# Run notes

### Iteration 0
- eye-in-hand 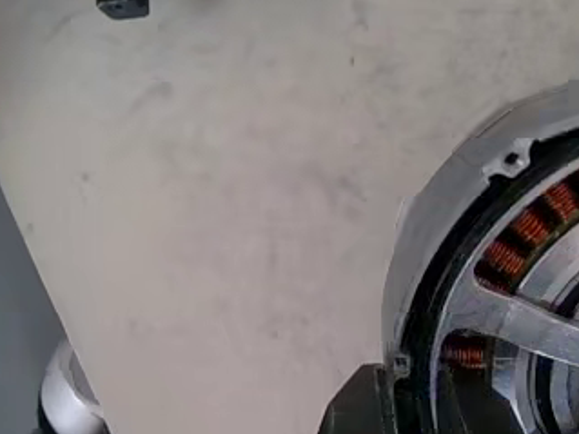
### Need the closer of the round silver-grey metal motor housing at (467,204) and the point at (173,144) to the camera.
The round silver-grey metal motor housing at (467,204).

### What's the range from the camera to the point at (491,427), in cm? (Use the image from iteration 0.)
Approx. 7.6 cm.


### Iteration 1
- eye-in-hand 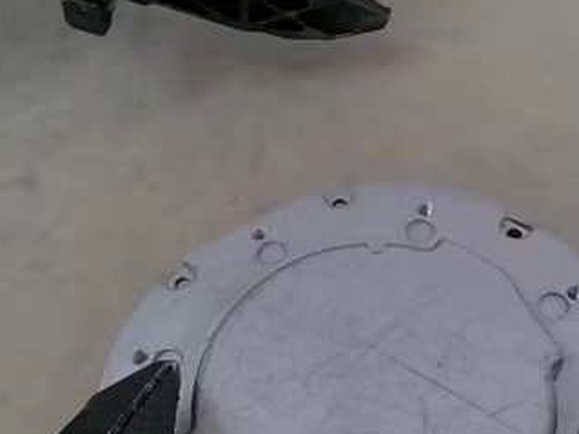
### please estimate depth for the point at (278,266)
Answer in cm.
Approx. 12.1 cm.


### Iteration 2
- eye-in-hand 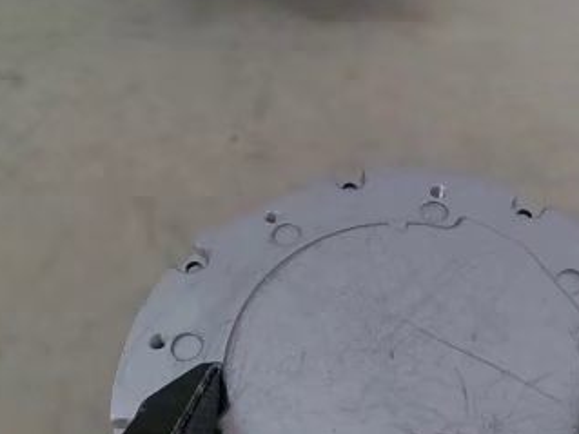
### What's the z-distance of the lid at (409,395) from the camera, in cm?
Approx. 9.7 cm.


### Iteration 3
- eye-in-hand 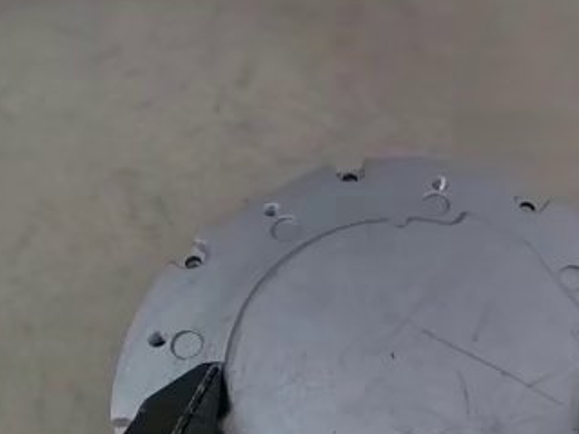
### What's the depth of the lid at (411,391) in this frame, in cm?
Approx. 9.7 cm.

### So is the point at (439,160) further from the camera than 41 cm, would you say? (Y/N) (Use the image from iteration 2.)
N.


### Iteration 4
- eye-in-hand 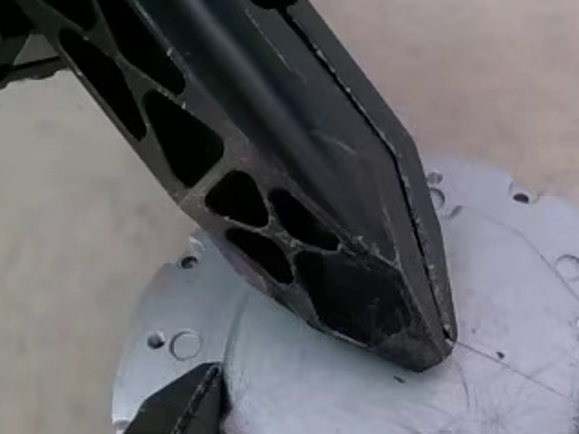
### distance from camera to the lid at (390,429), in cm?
Approx. 9.4 cm.

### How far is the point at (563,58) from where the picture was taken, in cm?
Approx. 18.5 cm.

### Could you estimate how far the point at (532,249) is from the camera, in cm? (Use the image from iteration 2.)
Approx. 11.6 cm.

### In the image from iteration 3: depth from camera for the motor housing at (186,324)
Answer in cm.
Approx. 11.0 cm.

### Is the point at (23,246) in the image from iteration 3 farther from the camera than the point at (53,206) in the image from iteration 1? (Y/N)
N.

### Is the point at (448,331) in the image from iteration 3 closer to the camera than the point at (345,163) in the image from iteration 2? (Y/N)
Y.

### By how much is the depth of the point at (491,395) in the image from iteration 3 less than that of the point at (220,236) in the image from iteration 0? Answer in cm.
13.1 cm.

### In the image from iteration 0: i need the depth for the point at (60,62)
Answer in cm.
Approx. 26.5 cm.

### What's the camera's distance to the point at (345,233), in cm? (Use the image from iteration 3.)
Approx. 11.5 cm.

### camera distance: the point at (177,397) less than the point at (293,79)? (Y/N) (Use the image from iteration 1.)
Y.

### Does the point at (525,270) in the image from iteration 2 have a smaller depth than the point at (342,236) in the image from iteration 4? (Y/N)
N.

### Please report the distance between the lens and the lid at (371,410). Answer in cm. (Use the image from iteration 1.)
Approx. 10.1 cm.

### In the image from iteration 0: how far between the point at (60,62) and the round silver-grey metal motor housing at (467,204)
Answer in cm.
Approx. 21.0 cm.

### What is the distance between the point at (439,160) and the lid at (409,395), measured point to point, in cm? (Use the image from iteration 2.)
Approx. 9.4 cm.

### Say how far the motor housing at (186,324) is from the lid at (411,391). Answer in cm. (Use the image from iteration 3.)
Approx. 3.6 cm.

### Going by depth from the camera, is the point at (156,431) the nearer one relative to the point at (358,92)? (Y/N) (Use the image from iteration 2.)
Y.

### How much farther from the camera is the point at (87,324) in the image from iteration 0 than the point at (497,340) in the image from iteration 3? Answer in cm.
15.5 cm.

